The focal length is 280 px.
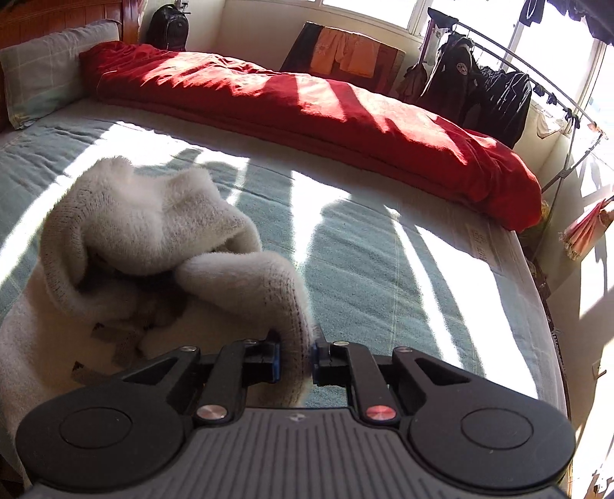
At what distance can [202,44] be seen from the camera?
175.8 cm

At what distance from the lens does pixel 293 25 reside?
1.693 meters

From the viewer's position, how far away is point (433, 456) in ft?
0.135

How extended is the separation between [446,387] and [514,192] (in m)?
0.835

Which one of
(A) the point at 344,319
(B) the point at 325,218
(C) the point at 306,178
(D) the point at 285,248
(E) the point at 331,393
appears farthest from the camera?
(C) the point at 306,178

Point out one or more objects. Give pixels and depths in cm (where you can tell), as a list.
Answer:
- pillow (42, 73)
- red duvet (326, 104): 70.4 cm
- sweater (154, 238)

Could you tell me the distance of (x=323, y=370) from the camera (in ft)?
0.306

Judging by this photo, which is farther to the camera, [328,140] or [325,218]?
[328,140]

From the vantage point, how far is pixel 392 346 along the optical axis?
352 millimetres

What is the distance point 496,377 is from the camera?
353mm

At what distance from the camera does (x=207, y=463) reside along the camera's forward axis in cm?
4.1

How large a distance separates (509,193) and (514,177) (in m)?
0.055

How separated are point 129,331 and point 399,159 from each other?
69.9 centimetres

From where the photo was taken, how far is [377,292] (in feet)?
1.360

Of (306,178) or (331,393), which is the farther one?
(306,178)

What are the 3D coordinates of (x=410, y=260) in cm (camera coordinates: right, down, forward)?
(20.3, -0.5, 48.8)

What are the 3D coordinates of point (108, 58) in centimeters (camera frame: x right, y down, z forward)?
(-77.8, -84.4, 74.8)

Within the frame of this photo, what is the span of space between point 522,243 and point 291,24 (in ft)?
8.080
